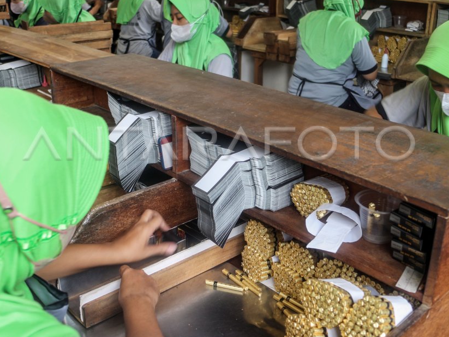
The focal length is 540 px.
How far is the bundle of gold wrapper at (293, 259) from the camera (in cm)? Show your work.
Edge pixels: (278, 246), (315, 268)
Real size ≈ 14.5 cm
Size in pixels = √((315 − 278)² + (268 − 246)²) = 43 px
Depth = focal length × real size / size in pixels = 540 × 14.5 / 43 = 182.1 cm
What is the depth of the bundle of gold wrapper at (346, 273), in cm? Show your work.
Edge pixels: (314, 270), (384, 290)
Real size ≈ 22.8 cm
Size in pixels = √((384 − 314)² + (290 − 270)²) = 73 px
Depth = focal length × real size / size in pixels = 540 × 22.8 / 73 = 168.7 cm
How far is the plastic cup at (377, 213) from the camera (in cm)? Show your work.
Edge pixels: (376, 191), (376, 244)
Real size ≈ 15.7 cm
Size in pixels = 244 − 191 = 53 px
Depth = focal length × real size / size in pixels = 540 × 15.7 / 53 = 160.0 cm
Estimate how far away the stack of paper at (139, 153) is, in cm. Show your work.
Edge pixels: (130, 113), (130, 192)
Real size ≈ 30.4 cm
Size in pixels = 192 − 113 = 79 px
Depth = focal length × real size / size in pixels = 540 × 30.4 / 79 = 207.8 cm
